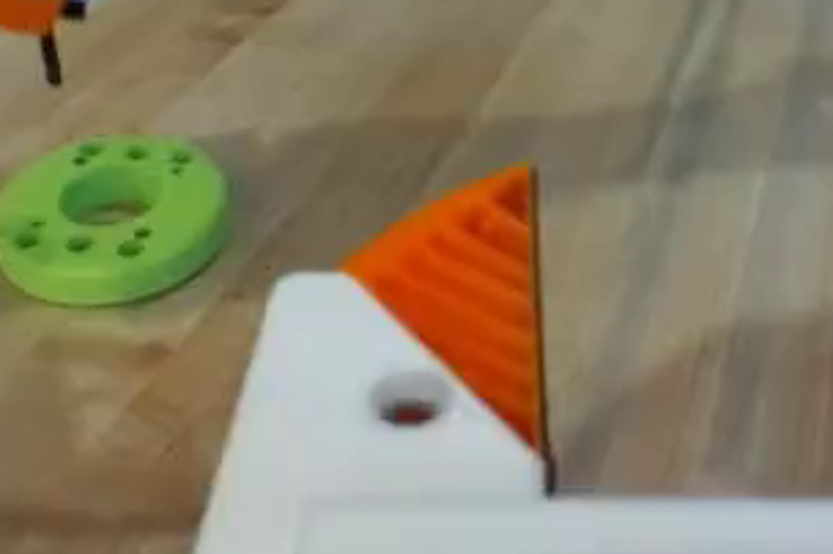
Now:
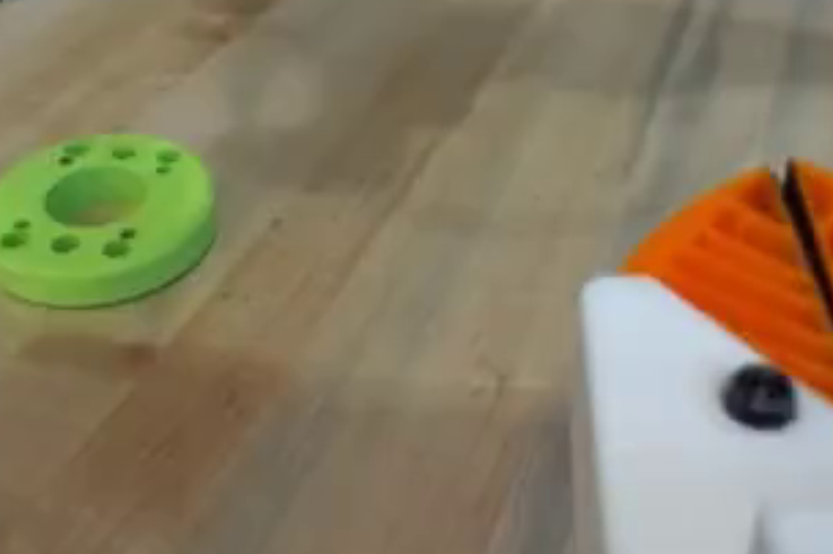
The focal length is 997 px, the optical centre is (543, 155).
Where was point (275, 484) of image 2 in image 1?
hidden
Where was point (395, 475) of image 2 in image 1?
hidden
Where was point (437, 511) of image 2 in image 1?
hidden
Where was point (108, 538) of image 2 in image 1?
[120, 536]
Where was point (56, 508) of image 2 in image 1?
[69, 505]
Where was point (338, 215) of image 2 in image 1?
[349, 215]
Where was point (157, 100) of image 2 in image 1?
[170, 100]
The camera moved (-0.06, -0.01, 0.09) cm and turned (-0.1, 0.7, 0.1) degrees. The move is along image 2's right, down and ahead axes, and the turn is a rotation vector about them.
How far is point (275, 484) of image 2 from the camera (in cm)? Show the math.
Match in image 1: hidden, so can't triangulate
Depth by eye ≈ 32.0 cm
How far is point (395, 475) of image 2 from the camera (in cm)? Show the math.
Match in image 1: hidden, so can't triangulate
Depth by eye ≈ 32.6 cm
